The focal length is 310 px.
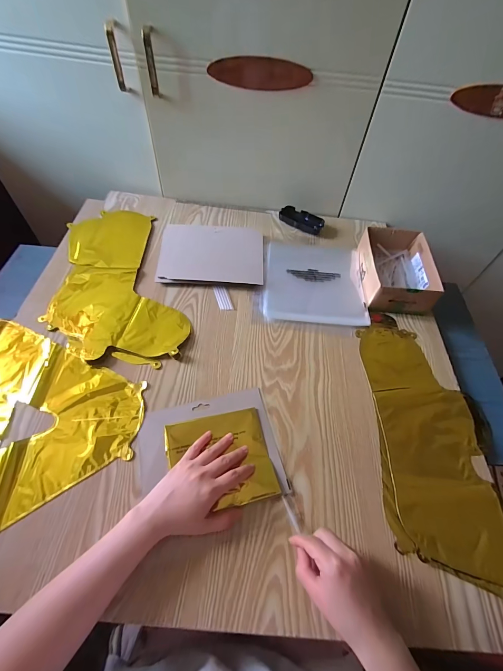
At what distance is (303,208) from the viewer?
0.809 metres

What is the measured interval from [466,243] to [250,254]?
64.0cm

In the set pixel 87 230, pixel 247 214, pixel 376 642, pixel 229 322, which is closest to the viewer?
pixel 376 642

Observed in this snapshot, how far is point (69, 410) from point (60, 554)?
18.8 cm

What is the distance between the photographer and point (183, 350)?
545 millimetres

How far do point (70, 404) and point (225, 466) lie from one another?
26.5 centimetres

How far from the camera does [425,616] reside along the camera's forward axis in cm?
36.1

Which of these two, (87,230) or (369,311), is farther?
(87,230)

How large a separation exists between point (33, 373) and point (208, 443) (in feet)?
1.018

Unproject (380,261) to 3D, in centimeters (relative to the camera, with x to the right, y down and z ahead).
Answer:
(28.7, -16.3, 67.9)

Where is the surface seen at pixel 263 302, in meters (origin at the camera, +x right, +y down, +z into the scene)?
(0.024, -0.068, 0.620)

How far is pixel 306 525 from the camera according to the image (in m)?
0.404

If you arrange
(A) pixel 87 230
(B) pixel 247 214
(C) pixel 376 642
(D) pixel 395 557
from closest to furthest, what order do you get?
(C) pixel 376 642, (D) pixel 395 557, (A) pixel 87 230, (B) pixel 247 214

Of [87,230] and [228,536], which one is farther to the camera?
[87,230]

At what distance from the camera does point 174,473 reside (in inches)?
15.88

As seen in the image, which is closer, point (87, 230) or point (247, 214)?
point (87, 230)

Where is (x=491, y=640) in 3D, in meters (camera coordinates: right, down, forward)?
(0.278, 0.353, 0.354)

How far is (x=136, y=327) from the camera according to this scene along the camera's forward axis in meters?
0.562

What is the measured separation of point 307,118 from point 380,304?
443mm

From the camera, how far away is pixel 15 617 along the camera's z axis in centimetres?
30.1

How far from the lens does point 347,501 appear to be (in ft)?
1.397

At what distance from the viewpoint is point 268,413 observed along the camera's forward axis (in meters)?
0.489

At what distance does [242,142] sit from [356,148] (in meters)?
0.266
